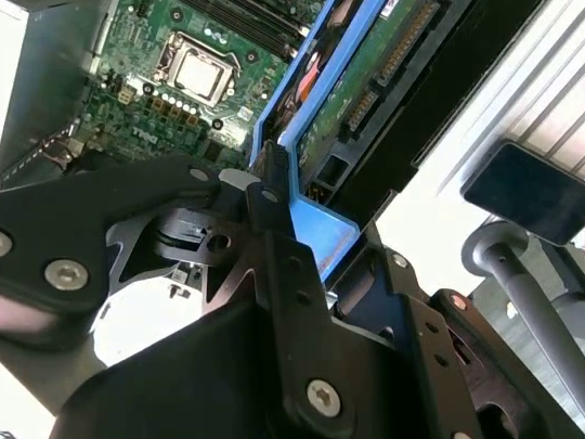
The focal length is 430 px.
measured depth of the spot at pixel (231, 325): 7.6 centimeters
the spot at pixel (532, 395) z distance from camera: 9.4 centimeters
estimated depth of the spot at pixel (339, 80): 14.0 centimeters
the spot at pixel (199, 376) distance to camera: 6.5 centimeters
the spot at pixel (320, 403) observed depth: 6.3 centimeters
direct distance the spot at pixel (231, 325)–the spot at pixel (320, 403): 2.1 centimeters
